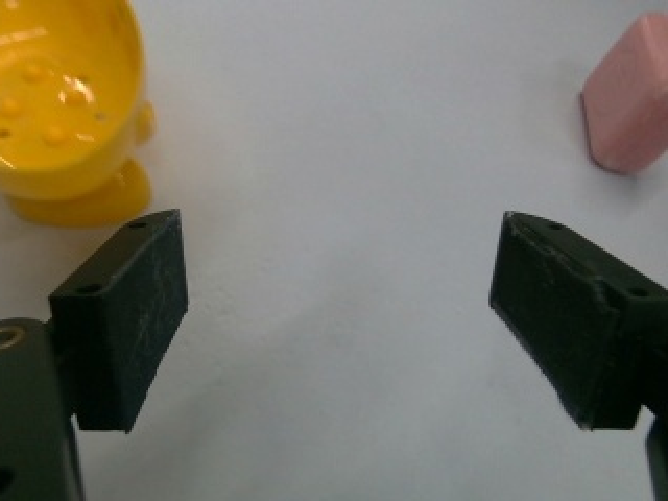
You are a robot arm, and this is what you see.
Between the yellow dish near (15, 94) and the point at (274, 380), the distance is 0.142m.
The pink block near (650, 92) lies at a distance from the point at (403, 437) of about 0.196m.
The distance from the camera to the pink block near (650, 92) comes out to 0.217m.
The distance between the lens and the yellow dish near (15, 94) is 0.162m.
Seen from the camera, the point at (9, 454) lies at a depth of 0.049m.
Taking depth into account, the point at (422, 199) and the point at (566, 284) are 0.127m apart.
